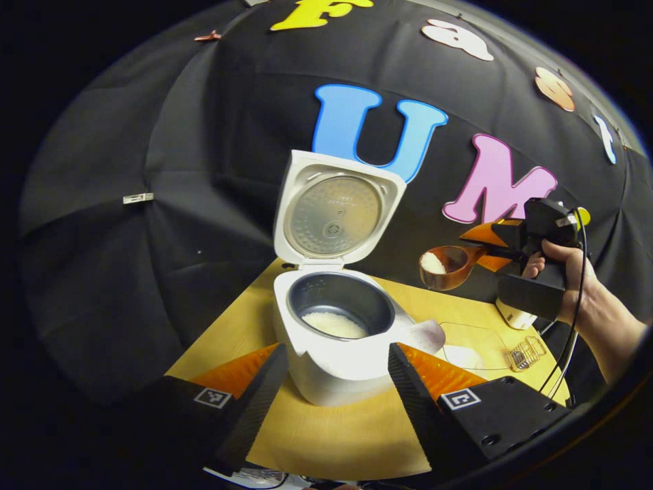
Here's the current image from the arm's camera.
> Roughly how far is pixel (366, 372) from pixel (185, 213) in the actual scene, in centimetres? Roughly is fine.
69
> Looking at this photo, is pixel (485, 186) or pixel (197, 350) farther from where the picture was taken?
pixel (485, 186)
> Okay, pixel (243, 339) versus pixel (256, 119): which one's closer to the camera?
pixel (243, 339)
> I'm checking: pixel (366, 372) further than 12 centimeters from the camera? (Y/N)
Y
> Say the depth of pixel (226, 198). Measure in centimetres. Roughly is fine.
64
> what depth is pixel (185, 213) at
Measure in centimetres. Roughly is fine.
59
